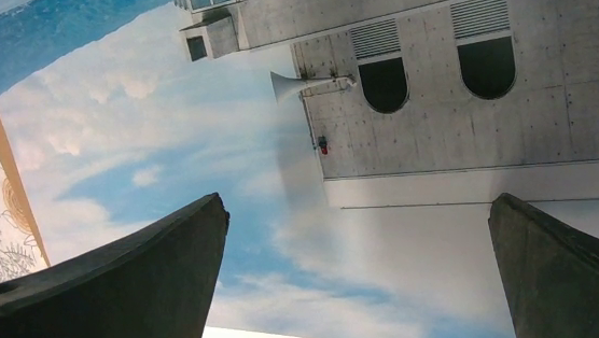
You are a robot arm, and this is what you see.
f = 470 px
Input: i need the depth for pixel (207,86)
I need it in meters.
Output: 0.199
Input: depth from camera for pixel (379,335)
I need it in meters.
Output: 0.189
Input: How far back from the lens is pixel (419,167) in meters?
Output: 0.158
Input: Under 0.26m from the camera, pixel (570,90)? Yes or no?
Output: Yes.
